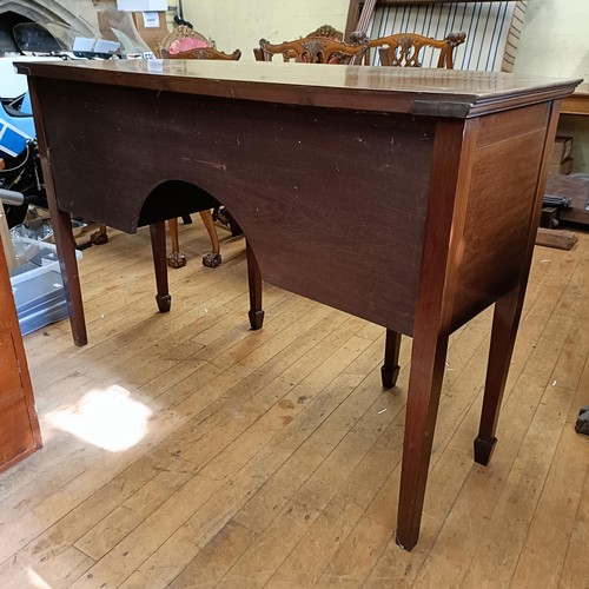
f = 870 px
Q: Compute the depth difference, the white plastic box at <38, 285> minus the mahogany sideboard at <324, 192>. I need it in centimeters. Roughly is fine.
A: 103
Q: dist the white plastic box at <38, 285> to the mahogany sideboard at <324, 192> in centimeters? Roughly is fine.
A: 141
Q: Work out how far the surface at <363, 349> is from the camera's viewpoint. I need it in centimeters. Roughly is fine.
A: 278
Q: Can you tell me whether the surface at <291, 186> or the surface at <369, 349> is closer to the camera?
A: surface at <291, 186>
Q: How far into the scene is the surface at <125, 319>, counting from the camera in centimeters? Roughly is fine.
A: 294
